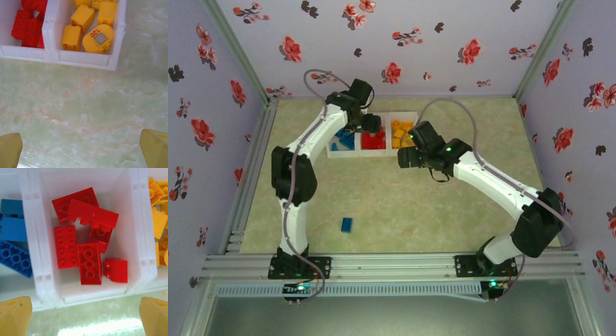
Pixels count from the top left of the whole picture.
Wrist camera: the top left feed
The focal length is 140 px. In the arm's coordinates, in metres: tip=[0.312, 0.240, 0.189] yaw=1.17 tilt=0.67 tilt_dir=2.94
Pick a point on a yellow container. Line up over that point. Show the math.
Yellow container: pixel (83, 58)
Where the gripper would land: (94, 122)
Error right in the image ≈ -0.012 m
Error up in the image ≈ 0.115 m
Image right, in the arm's axes = (cos(yaw), sin(yaw)) = (cos(1.17), sin(1.17)) = (0.390, 0.921)
Image up, in the arm's axes = (-sin(yaw), cos(yaw)) = (-0.921, 0.390)
Move = error right × image right + error up × image up = -0.012 × (0.390, 0.921) + 0.115 × (-0.921, 0.390) = (-0.111, 0.034) m
New position = tip + move = (0.312, 0.240) + (-0.111, 0.034) = (0.201, 0.274) m
Length of the move = √((-0.111)² + 0.034²) = 0.116 m
Lined up before moving (within 0.02 m)? 0.116 ≥ 0.02, so no
